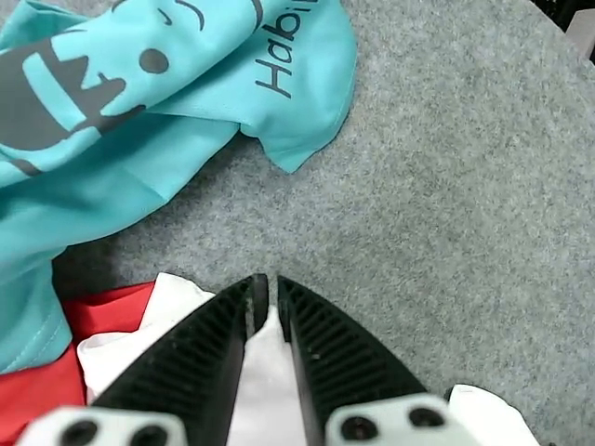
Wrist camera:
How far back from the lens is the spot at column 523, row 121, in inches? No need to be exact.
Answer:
about 11 in
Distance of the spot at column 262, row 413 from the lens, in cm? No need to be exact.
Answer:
about 20 cm
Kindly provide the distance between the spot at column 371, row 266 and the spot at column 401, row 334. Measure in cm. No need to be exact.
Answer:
about 4 cm
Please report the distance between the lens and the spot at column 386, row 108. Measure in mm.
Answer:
about 247 mm
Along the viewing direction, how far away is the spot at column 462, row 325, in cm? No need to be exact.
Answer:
about 26 cm
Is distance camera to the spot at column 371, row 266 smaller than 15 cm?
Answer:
nope
